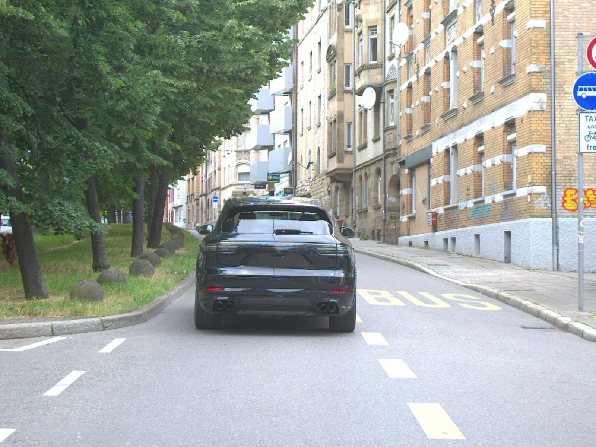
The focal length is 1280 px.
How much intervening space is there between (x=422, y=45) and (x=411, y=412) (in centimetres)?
4327

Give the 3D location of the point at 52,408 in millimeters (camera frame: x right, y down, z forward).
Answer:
(-1838, 1373, 9554)

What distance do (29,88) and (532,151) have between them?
18.5m

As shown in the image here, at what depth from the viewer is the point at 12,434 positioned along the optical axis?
841cm

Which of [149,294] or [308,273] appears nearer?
[308,273]

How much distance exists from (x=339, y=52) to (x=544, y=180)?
36.6m

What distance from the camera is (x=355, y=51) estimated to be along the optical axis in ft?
216

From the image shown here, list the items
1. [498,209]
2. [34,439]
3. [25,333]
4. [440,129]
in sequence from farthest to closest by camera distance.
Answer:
[440,129], [498,209], [25,333], [34,439]

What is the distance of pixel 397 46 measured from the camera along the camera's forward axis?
186ft

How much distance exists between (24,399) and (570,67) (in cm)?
2571

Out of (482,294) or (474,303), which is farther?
(482,294)

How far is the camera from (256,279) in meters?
14.5

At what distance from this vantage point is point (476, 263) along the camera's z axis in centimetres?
3566

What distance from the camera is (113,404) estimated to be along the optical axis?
9.82m

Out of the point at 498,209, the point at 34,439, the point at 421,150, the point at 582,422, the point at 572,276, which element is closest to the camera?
the point at 34,439

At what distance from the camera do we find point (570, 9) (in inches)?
1313

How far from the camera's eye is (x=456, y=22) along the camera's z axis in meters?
44.1

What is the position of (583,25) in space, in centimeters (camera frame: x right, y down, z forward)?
(747, -515, 3335)

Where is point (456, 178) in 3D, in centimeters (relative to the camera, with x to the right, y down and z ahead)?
(552, -155, 4431)

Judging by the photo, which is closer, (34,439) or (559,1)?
(34,439)

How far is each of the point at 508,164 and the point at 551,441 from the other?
2890 cm

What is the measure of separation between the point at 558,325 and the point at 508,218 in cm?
1825

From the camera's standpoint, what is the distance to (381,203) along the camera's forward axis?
6072 centimetres
